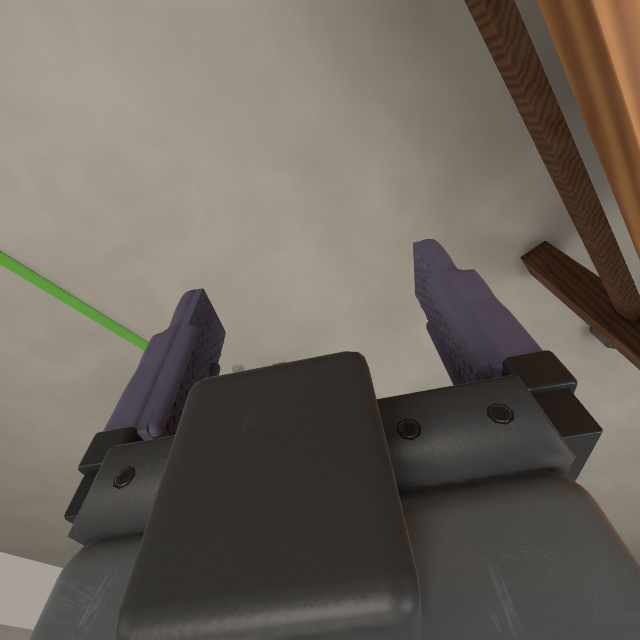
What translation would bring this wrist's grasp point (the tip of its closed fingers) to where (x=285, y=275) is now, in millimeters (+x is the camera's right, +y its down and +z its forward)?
(-118, -143, 1022)

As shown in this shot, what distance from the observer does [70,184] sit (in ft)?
3.25

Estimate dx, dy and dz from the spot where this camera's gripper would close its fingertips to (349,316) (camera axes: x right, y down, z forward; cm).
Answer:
(11.7, 0.0, 113.0)

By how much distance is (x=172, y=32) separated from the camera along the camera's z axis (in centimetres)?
79.7

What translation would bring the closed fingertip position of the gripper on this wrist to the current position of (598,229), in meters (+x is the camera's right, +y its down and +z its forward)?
(0.548, -0.163, 0.498)

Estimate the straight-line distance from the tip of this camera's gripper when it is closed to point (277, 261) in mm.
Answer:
1017

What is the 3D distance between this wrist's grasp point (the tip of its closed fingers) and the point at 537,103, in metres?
0.61

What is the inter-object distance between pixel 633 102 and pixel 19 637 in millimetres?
5724

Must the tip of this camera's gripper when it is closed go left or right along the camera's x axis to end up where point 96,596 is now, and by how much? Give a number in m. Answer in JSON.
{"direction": "left", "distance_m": 0.033}

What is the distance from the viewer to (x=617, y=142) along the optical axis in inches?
9.77

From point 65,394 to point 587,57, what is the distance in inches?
74.87

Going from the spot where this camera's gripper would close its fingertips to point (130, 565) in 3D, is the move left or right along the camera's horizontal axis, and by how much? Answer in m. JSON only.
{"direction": "left", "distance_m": 0.029}

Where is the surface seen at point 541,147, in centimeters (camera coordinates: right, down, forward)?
(39.2, -30.6, 59.4)

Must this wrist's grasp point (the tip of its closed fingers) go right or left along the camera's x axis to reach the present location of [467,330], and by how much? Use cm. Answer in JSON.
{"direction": "right", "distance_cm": 4.7}

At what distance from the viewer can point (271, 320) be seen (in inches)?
50.80

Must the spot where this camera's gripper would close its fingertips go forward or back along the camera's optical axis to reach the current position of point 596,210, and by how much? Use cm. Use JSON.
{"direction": "forward", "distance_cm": 47.6}

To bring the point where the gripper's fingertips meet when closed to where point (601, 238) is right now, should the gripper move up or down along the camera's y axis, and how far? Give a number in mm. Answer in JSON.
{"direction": "up", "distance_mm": 148}

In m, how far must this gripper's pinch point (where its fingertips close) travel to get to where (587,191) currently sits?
0.71

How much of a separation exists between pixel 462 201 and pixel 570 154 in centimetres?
47.6

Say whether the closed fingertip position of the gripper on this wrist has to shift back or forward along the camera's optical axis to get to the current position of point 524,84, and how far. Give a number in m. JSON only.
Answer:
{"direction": "forward", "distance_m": 0.359}
